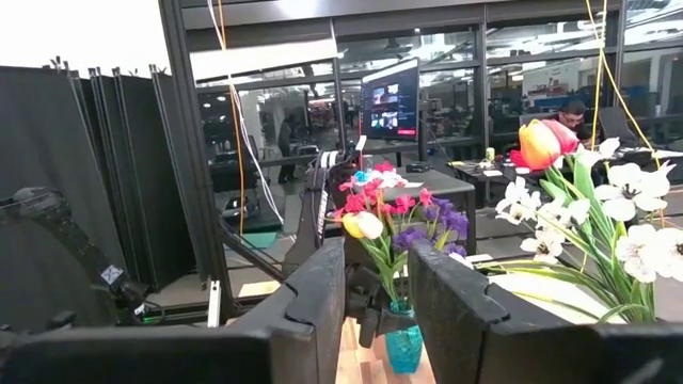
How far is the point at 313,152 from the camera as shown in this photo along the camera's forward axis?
3572 mm

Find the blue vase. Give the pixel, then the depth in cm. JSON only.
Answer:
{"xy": [403, 344], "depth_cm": 63.0}

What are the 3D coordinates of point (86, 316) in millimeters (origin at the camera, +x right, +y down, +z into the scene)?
(-1638, 775, 2134)

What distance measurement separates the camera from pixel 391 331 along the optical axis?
0.598 metres

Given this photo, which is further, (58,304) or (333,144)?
(333,144)

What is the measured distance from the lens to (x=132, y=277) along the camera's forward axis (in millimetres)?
2498

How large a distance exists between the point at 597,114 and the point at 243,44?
10.984 ft

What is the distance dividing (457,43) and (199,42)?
8.287ft

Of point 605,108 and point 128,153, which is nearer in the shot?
point 128,153

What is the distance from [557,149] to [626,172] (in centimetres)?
10.4

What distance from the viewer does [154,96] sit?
8.447ft

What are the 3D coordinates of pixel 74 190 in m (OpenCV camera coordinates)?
(-1.666, -0.012, 2.071)

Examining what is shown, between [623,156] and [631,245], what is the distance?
2962mm

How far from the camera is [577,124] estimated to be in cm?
302.8

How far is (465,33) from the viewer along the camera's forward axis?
3.487m

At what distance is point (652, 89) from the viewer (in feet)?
12.331

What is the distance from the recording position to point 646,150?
99.27 inches
